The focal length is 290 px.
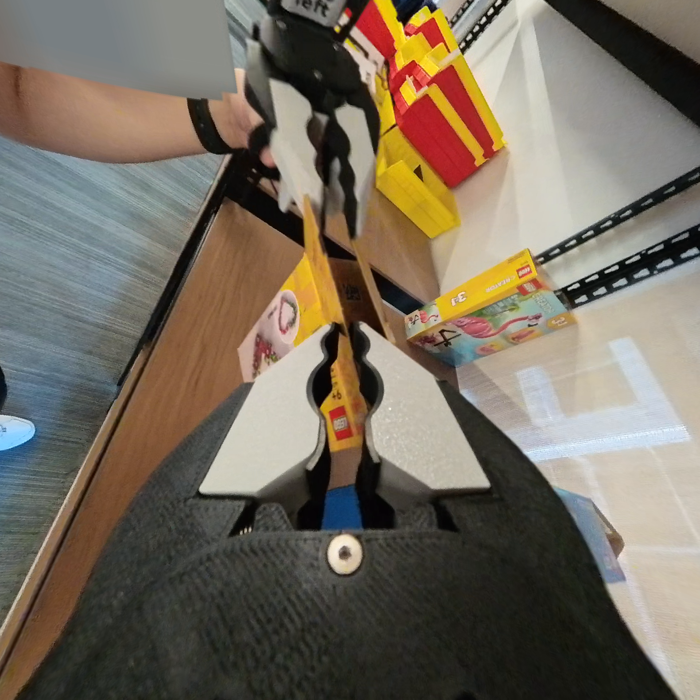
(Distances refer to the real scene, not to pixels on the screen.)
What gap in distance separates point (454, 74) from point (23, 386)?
1.690m

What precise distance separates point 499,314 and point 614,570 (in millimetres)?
382

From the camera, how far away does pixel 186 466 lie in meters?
0.069

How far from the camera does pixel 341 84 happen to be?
20.4 cm

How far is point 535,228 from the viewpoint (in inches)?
28.24

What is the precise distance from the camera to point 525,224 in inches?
29.33

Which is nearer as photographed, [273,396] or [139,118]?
[273,396]

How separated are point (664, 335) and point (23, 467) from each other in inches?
67.64

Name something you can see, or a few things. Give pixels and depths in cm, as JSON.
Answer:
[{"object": "wooden shelf board", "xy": [212, 303], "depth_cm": 35.6}, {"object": "flattened yellow box", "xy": [342, 412], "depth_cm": 15.1}, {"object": "white back wall", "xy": [549, 170], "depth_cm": 75.1}]

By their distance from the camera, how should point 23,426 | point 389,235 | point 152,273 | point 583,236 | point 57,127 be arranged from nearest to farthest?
point 57,127, point 583,236, point 389,235, point 23,426, point 152,273

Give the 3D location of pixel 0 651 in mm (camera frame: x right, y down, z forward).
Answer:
(-212, 183, 178)

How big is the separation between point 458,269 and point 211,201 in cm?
65.8

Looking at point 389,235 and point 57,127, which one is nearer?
point 57,127

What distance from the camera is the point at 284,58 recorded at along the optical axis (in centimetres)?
18.8

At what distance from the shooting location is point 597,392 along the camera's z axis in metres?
0.504

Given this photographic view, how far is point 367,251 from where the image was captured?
0.669 metres

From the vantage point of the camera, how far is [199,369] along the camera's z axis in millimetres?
316

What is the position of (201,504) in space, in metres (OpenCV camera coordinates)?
(-0.031, 0.032, 0.062)
